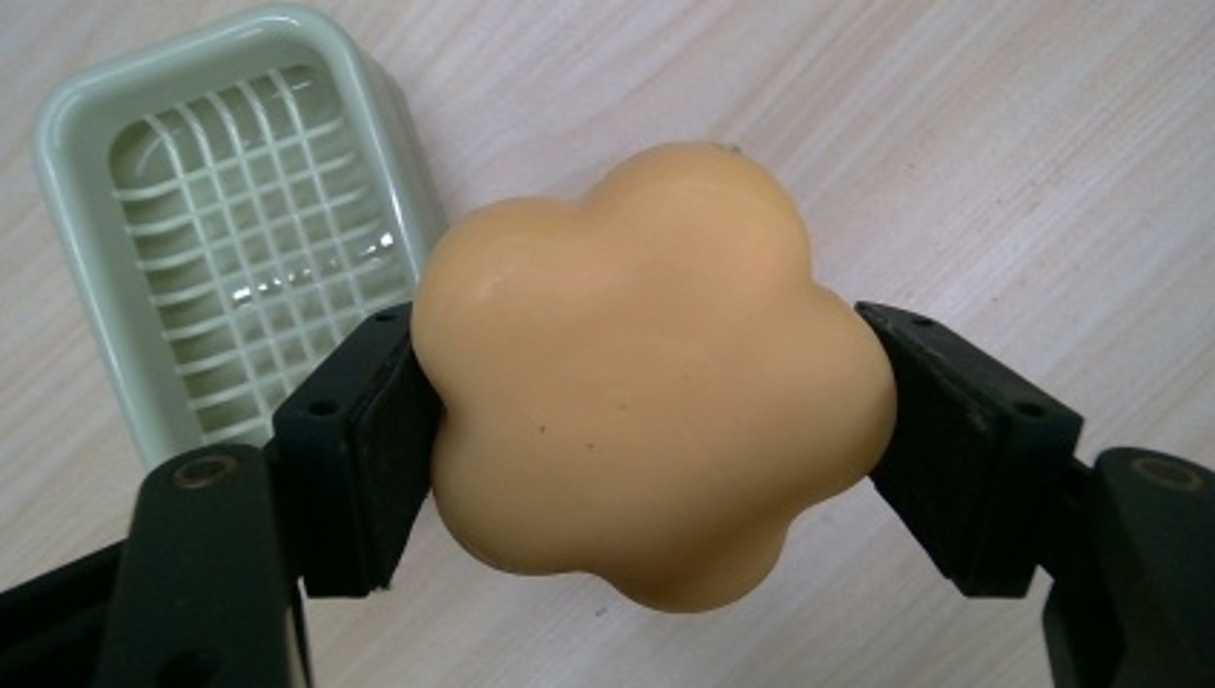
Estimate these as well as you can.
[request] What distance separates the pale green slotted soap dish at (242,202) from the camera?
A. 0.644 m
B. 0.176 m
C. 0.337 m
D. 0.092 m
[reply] B. 0.176 m
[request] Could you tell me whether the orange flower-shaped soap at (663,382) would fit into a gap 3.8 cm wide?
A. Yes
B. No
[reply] B. No
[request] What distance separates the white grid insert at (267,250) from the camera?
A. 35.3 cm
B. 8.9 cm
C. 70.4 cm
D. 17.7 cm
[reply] D. 17.7 cm
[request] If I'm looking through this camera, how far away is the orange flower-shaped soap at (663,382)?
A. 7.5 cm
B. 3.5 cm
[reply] A. 7.5 cm
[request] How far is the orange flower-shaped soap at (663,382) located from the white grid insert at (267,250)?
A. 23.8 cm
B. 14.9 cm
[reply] B. 14.9 cm
